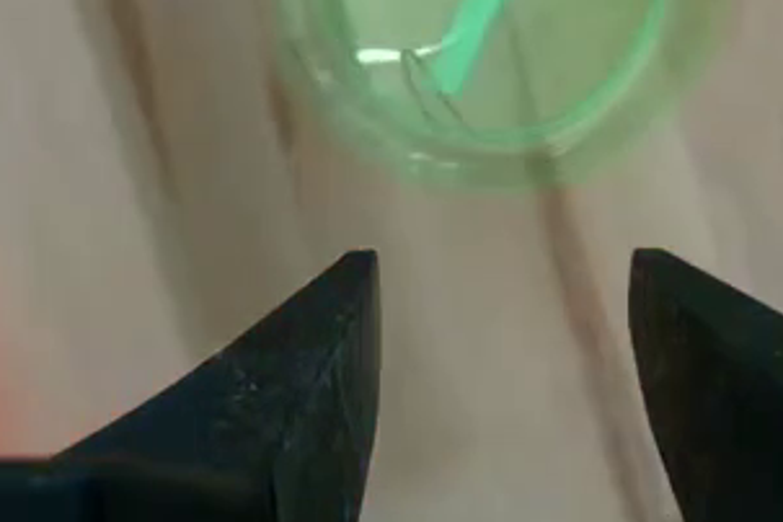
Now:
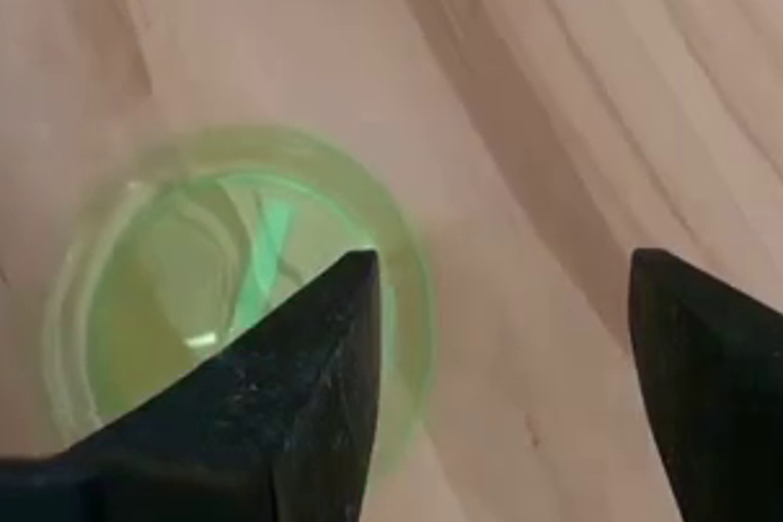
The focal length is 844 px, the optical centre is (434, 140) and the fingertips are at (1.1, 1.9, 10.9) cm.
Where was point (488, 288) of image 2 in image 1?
out of view
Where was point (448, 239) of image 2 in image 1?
out of view
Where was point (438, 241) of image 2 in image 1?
out of view
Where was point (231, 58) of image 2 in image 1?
out of view
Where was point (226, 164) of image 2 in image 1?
out of view
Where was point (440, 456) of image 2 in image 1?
[687, 139]
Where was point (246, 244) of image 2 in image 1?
out of view
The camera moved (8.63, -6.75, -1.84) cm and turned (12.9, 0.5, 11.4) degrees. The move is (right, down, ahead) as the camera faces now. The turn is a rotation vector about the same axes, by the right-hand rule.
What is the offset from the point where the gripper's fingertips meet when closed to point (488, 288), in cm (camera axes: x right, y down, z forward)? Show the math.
Same point in image 1: out of view, so can't triangulate
Depth ≈ 31.2 cm
Right of the camera = (x - centre x) * depth / focal length = (488 - 434) * 31.2 / 844 = 2.0 cm
Down from the camera = (y - centre y) * depth / focal length = (288 - 140) * 31.2 / 844 = 5.5 cm
Offset = (right, down, depth) - fingertips = (2.0, 5.5, 31.2) - (1.1, 1.9, 10.9) = (0.9, 3.6, 20.3) cm
Between the fingers? no
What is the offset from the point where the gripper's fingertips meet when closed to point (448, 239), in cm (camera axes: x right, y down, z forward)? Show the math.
Same point in image 1: out of view, so can't triangulate
Depth ≈ 31.8 cm
Right of the camera = (x - centre x) * depth / focal length = (448 - 434) * 31.8 / 844 = 0.5 cm
Down from the camera = (y - centre y) * depth / focal length = (239 - 140) * 31.8 / 844 = 3.7 cm
Offset = (right, down, depth) - fingertips = (0.5, 3.7, 31.8) - (1.1, 1.9, 10.9) = (-0.6, 1.8, 20.9) cm
Between the fingers? no
